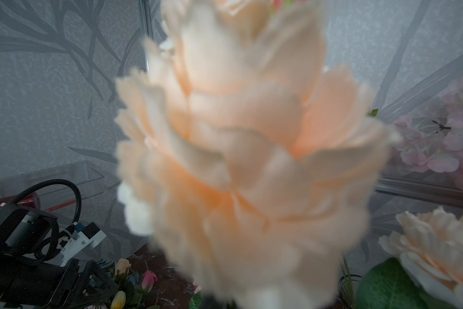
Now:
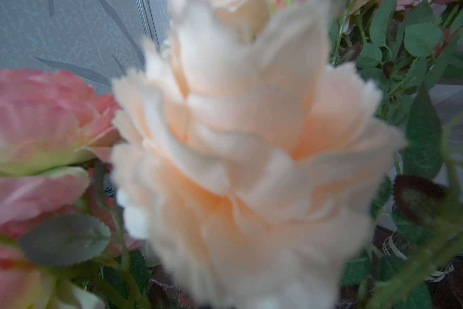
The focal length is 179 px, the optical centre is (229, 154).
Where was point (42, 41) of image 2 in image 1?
[76, 135]
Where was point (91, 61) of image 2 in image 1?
[109, 146]
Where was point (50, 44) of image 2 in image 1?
[82, 137]
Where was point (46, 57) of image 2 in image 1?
[76, 146]
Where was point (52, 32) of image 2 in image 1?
[86, 129]
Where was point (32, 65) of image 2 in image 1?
[64, 152]
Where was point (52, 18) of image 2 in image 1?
[89, 119]
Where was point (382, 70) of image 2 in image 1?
hidden
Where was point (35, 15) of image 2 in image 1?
[77, 118]
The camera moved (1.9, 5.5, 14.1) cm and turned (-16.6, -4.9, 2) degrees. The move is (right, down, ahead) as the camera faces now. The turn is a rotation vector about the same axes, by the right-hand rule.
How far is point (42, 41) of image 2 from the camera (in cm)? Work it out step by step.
Match in image 1: (76, 135)
Lens distortion: small, but non-square pixels can throw off triangulation
Depth ≈ 46.6 cm
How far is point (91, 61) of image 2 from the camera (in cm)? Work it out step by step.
Match in image 1: (109, 146)
Lens distortion: small, but non-square pixels can throw off triangulation
Depth ≈ 55.9 cm
